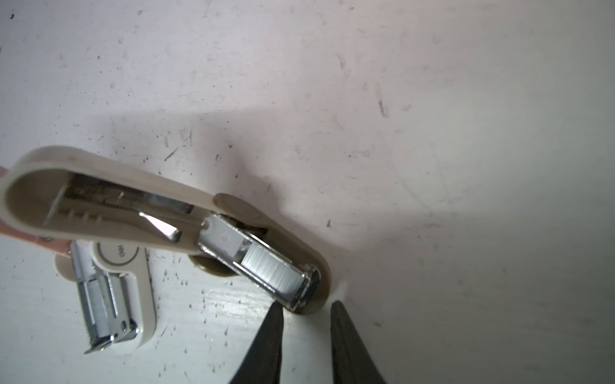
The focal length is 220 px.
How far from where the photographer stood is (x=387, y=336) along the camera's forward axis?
0.10m

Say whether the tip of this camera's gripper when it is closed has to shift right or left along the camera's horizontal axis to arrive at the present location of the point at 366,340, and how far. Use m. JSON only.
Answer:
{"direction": "right", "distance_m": 0.028}

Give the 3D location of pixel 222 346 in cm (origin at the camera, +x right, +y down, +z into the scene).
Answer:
(-4.4, 7.8, 11.3)

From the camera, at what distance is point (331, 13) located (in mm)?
113

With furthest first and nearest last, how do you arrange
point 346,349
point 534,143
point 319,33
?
point 319,33, point 534,143, point 346,349

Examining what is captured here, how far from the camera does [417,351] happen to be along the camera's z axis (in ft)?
0.31

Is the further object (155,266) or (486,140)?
(155,266)

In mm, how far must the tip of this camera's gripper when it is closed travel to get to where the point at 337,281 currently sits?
20

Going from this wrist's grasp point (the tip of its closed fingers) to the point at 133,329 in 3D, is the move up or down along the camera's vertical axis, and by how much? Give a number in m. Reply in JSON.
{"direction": "down", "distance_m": 0.021}

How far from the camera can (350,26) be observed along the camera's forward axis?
0.11 meters

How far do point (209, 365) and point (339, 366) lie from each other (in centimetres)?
8.2

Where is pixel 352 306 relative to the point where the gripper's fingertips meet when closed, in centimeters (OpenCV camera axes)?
(2.2, 0.1, 0.7)

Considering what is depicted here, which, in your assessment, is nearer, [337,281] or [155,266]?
[337,281]

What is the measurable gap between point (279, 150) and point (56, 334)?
0.18m

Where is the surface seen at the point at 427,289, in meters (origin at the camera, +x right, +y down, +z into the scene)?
(0.053, 0.041, 0.095)

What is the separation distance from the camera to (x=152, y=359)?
0.399 feet

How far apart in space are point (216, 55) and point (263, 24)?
3.2 centimetres

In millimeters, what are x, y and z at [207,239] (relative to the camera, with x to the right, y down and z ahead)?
(-44, 21, 96)

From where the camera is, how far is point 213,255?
9.6cm

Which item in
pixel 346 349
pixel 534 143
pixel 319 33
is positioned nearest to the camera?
pixel 346 349

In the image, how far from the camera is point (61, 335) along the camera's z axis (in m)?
0.14

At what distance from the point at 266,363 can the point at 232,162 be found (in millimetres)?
87

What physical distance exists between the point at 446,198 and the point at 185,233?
0.11m

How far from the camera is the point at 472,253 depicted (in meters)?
0.09

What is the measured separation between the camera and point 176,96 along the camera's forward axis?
0.422 ft

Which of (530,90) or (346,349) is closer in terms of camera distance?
(346,349)

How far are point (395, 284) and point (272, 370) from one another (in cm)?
6.0
